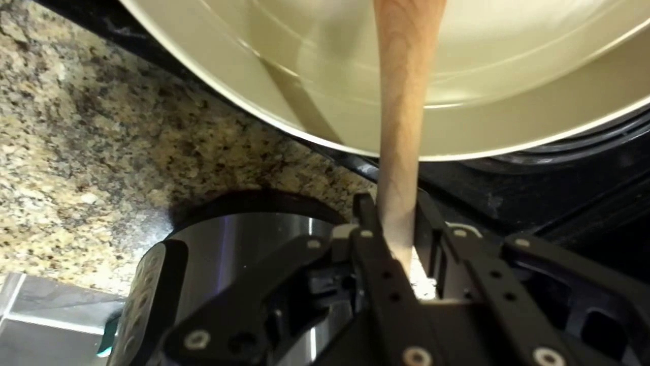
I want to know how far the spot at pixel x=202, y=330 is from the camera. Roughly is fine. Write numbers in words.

Eighty-five millimetres.

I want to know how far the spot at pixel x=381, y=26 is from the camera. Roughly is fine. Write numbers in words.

One hundred forty-four millimetres.

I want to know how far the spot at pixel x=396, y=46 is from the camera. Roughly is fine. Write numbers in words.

One hundred forty-one millimetres.

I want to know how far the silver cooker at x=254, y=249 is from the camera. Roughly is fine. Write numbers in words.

Three hundred five millimetres.

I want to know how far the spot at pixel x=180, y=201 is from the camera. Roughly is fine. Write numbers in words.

Three hundred seventy-three millimetres.

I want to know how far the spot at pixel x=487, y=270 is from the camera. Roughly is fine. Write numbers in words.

Ninety-nine millimetres.

